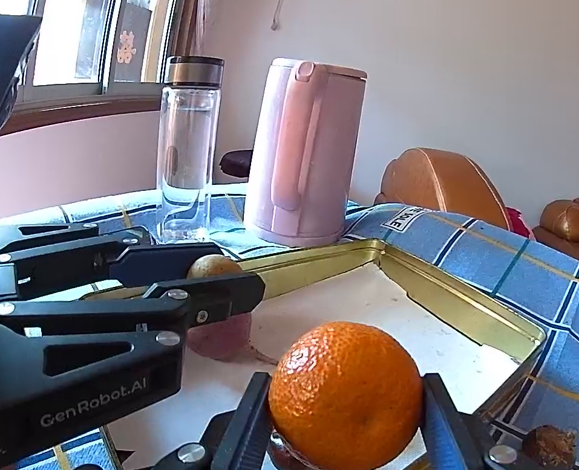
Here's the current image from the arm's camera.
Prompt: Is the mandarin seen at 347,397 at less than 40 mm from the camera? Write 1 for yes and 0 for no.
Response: 0

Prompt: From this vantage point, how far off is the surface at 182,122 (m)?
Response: About 0.369 m

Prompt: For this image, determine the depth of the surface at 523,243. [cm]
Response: About 38.4 cm

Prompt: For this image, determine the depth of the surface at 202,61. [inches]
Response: About 13.6 in

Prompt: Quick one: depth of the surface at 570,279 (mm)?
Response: About 325 mm

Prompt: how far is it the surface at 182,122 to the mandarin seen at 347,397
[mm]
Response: About 348 mm

